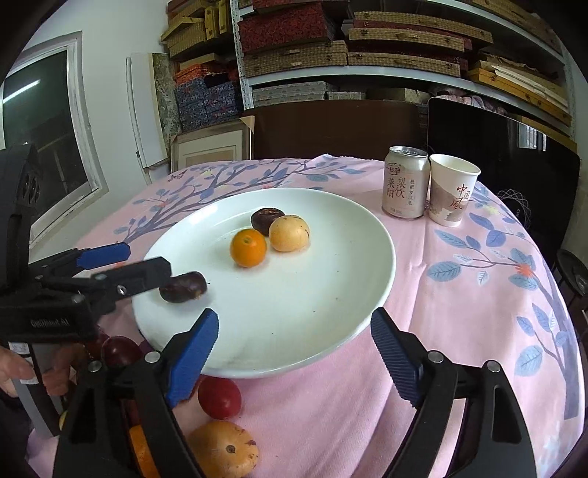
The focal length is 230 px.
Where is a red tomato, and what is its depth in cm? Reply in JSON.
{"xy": [219, 395], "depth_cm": 11.3}
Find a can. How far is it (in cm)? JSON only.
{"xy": [407, 168], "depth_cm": 24.3}
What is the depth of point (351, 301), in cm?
17.2
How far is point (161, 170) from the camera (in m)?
1.313
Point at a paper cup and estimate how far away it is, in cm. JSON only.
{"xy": [454, 176], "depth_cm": 21.0}
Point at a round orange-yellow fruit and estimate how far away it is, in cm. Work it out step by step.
Position in the image: (248, 244)
Edges: (248, 228), (248, 267)
Size in the image = 267 - 228 = 39 px
Actual size ≈ 3.8 cm
Depth = focal length * actual size / size in the image = 230 * 3.8 / 39 = 22.4 cm
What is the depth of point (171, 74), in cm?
105.6
